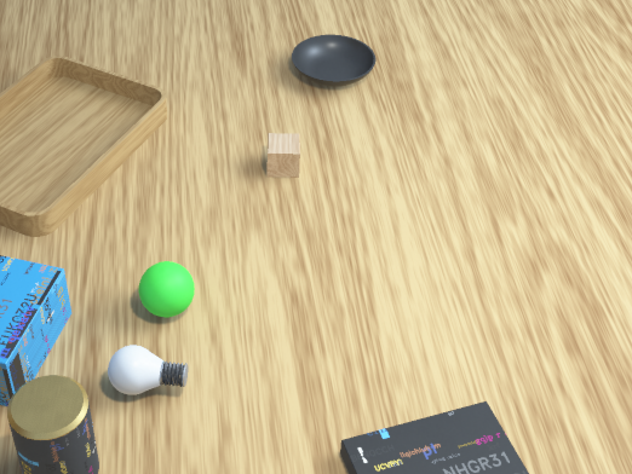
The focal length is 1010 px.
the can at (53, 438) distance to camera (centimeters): 91.6
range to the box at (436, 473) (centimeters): 100.5
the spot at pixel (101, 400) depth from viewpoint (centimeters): 107.8
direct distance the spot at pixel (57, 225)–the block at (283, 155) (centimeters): 30.4
